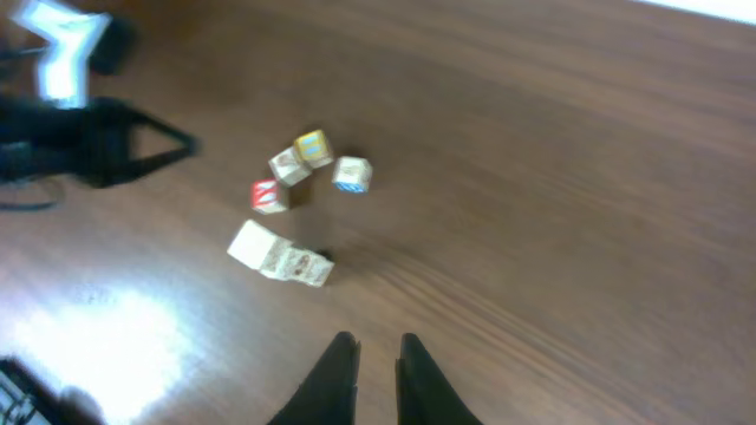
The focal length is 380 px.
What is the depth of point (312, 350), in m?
0.41
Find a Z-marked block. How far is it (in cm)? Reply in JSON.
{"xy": [289, 169], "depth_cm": 44.5}
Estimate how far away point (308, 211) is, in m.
0.46
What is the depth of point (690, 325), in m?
0.34
